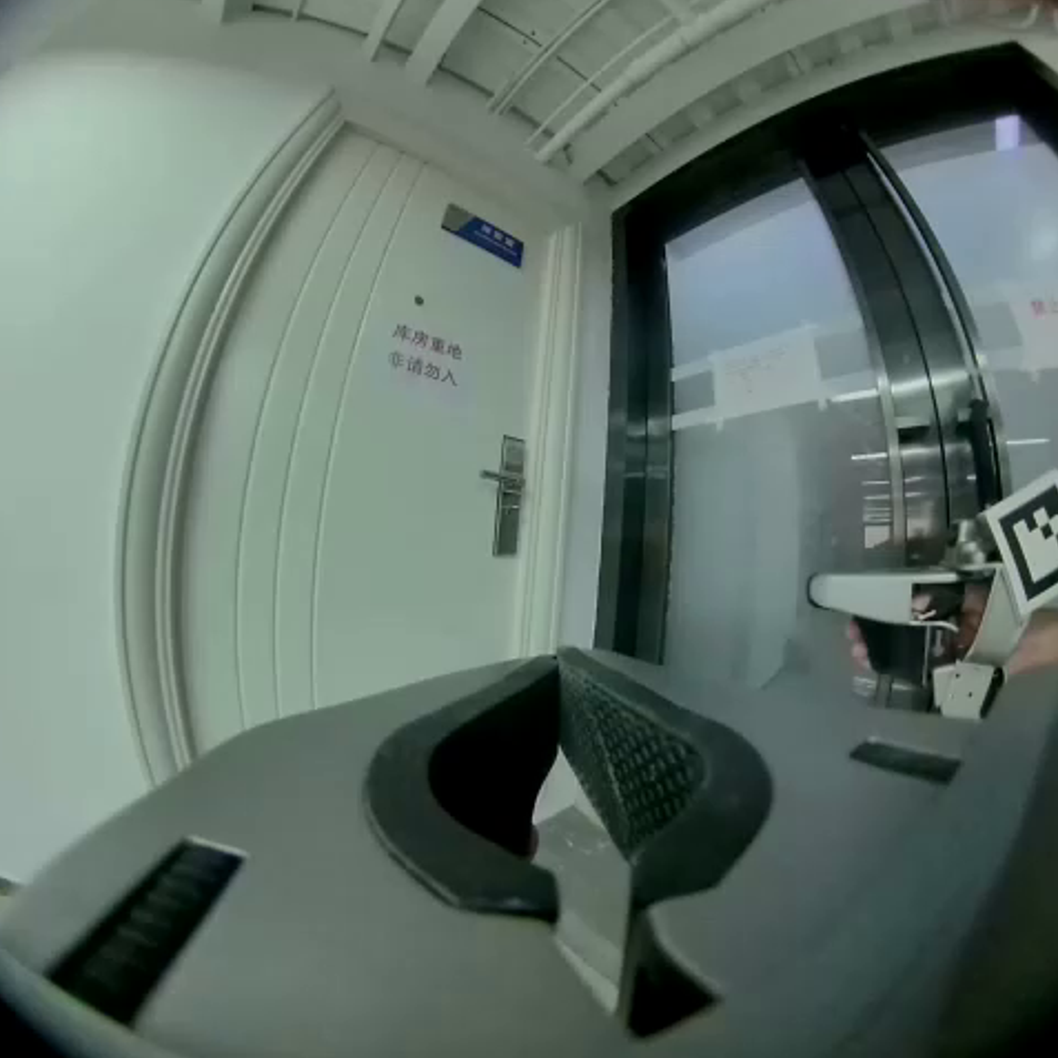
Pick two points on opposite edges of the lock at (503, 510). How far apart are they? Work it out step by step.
Actual size ≈ 34.4 cm
Opposite edges: (503, 435), (503, 555)
Size in the image = 555 - 435 = 120 px
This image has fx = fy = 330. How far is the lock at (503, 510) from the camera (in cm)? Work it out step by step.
Distance = focal length × actual size / size in the image = 330 × 34.4 / 120 = 94.6 cm
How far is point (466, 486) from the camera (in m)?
0.866
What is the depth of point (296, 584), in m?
0.578
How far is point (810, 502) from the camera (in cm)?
78.7
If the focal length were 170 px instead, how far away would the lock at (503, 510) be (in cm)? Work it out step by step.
Distance = focal length × actual size / size in the image = 170 × 34.4 / 120 = 48.7 cm
